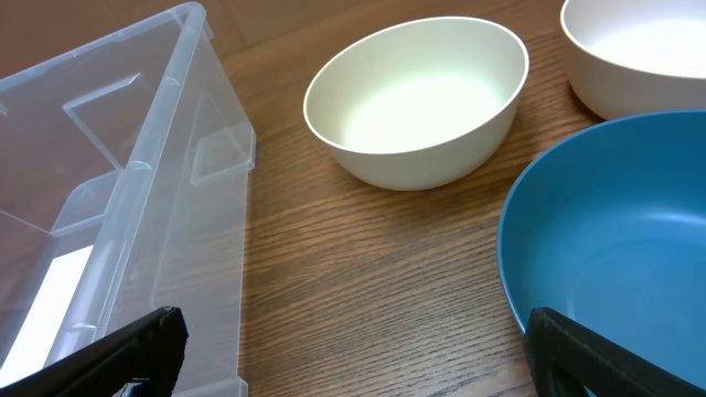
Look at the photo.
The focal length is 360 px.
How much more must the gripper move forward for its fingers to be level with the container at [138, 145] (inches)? 4.2 inches
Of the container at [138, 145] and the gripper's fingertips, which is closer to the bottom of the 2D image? the gripper's fingertips
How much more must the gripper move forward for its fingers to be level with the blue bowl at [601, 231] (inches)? 4.5 inches
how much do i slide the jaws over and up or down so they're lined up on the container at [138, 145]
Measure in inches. 4.3 inches to the left; 0.7 inches up
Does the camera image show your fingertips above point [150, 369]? yes
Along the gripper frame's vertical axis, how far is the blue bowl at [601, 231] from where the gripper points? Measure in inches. 1.4 inches down
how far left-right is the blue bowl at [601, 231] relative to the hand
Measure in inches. 5.9 inches to the right
